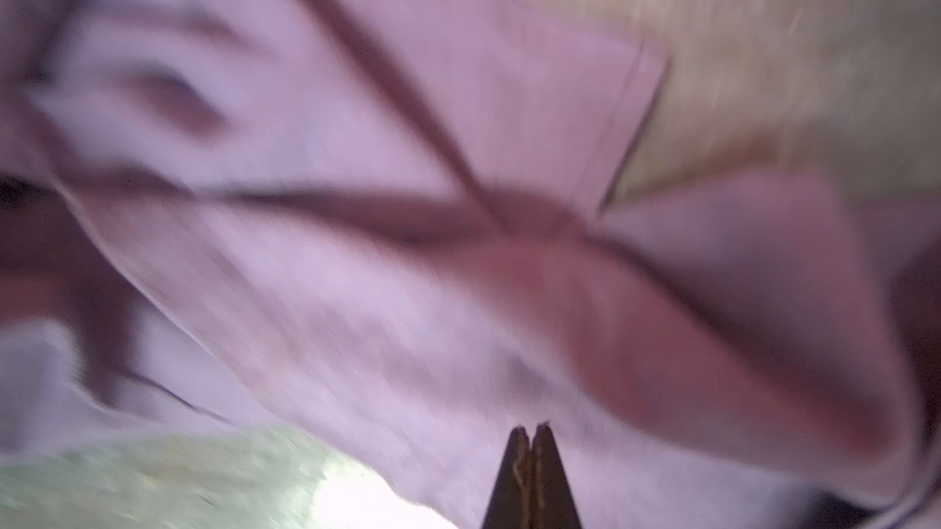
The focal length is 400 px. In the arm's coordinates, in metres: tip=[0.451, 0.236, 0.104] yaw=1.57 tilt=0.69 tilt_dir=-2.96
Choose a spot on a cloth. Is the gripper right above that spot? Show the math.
Cloth: pixel (317, 143)
Spot straight below the gripper: (550, 403)
Offset right in the image ~ -0.108 m
Offset up in the image ~ 0.105 m
Image right, in the arm's axes = (cos(yaw), sin(yaw)) = (cos(1.57), sin(1.57)) = (0.001, 1.000)
Image up, in the arm's axes = (-sin(yaw), cos(yaw)) = (-1.000, 0.001)
Move = offset right * image right + offset up * image up = -0.108 * (0.001, 1.000) + 0.105 * (-1.000, 0.001) = (-0.105, -0.108) m
Target = tip + move = (0.451, 0.236) + (-0.105, -0.108) = (0.346, 0.128) m
Distance to move = sqrt((-0.105)**2 + (-0.108)**2) = 0.151 m
Lined up (within 0.02 m)? 0.151 >= 0.02, so no
